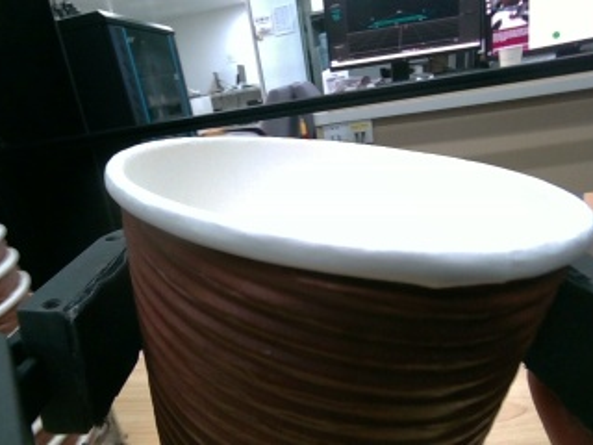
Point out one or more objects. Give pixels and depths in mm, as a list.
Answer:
- cup (343, 314): 46 mm

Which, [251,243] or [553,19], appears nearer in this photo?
[251,243]

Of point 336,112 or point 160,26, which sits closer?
point 336,112

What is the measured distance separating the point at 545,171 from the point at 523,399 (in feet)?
4.576

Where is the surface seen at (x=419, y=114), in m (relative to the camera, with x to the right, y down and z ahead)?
(0.424, -0.373, 1.389)

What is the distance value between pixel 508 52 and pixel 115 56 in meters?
1.402

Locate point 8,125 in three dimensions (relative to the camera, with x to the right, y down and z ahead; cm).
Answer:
(-87.9, -29.7, 120.5)

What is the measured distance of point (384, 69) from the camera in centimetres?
169.2

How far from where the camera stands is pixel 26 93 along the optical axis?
46.01 inches

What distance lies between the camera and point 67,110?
3.878ft

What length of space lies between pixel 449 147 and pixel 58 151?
1.282 meters

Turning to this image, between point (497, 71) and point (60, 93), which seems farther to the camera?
point (60, 93)

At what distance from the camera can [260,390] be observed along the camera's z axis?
52mm

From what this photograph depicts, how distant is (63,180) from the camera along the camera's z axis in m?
1.288

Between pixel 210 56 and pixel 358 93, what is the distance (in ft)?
11.256

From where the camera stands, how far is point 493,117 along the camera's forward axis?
4.494 ft

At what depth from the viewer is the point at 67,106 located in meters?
1.177

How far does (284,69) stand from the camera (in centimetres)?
392.7
